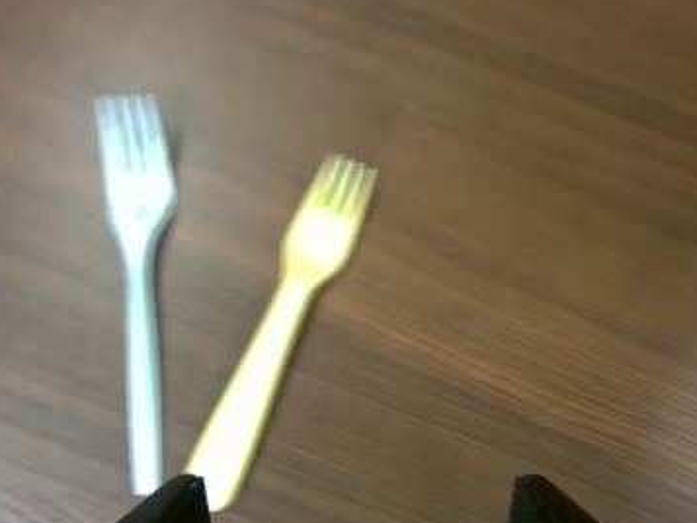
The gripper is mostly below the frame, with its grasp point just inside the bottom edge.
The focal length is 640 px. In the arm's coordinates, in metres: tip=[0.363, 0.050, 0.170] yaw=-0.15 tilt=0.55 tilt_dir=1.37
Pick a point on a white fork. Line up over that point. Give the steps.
White fork: pixel (141, 198)
Where the gripper would land: (350, 396)
Offset right in the picture ≈ -0.091 m
Offset up in the picture ≈ 0.084 m
Picture right, in the arm's axes = (cos(yaw), sin(yaw)) = (cos(-0.15), sin(-0.15)) = (0.989, -0.149)
Picture up, in the arm's axes = (-sin(yaw), cos(yaw)) = (0.149, 0.989)
Move = offset right × picture right + offset up × picture up = -0.091 × (0.989, -0.149) + 0.084 × (0.149, 0.989) = (-0.077, 0.097) m
New position = tip + move = (0.363, 0.050) + (-0.077, 0.097) = (0.286, 0.147) m
Distance to move = √((-0.077)² + 0.097²) = 0.124 m
Lined up before the move (within 0.02 m)? 0.124 ≥ 0.02, so no
